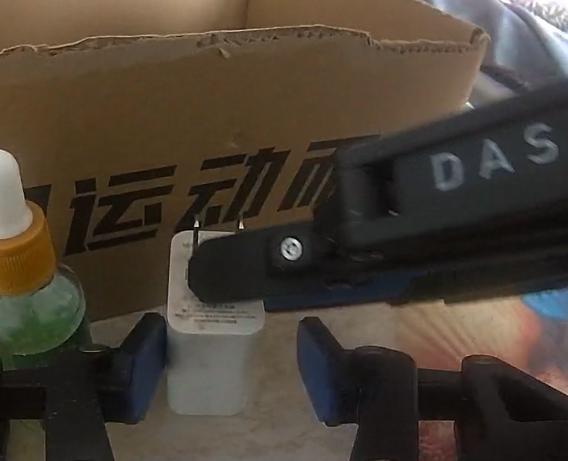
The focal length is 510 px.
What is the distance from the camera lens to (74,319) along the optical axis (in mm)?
122

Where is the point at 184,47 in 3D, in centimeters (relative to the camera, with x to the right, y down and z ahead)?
(-2.5, -4.7, 12.4)

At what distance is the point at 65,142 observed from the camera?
125mm

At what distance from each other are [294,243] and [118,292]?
0.298 ft

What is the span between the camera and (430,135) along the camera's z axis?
0.075 metres

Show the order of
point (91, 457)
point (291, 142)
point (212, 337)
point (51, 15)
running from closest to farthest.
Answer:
point (91, 457) → point (212, 337) → point (291, 142) → point (51, 15)

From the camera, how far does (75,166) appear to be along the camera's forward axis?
132mm

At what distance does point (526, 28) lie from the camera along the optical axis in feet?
1.434

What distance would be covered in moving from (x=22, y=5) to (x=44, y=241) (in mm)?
234

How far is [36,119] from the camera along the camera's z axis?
0.116 meters

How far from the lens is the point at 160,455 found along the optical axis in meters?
0.146

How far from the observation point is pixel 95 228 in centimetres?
15.0

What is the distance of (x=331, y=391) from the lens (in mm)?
97

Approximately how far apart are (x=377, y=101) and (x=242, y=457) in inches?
5.02

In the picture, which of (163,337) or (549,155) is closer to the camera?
(549,155)

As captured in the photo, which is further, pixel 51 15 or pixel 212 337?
pixel 51 15

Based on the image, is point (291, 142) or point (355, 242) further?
point (291, 142)

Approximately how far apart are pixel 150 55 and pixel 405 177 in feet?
0.251

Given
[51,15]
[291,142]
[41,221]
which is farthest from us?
[51,15]

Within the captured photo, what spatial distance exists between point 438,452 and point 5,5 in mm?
323

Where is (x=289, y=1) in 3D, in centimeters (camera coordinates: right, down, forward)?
(0.6, -14.3, 29.7)

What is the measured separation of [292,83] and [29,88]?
76mm

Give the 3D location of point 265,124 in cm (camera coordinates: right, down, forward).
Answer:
(-0.6, -3.3, 15.5)
